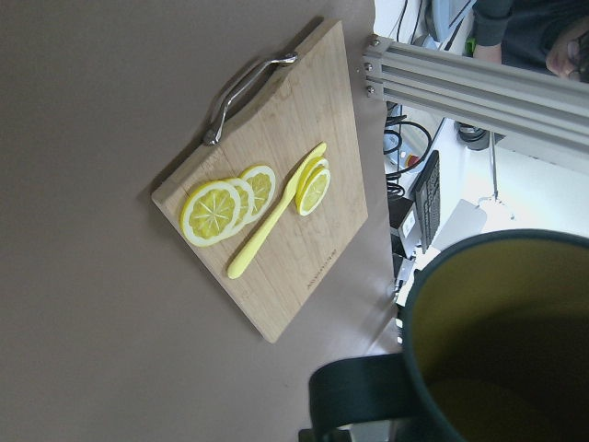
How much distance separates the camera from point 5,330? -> 27.2cm
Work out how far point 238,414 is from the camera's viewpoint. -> 61.8cm
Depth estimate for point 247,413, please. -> 64.1cm
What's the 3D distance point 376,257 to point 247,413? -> 36.9cm
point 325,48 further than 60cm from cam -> nope
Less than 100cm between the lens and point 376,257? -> yep
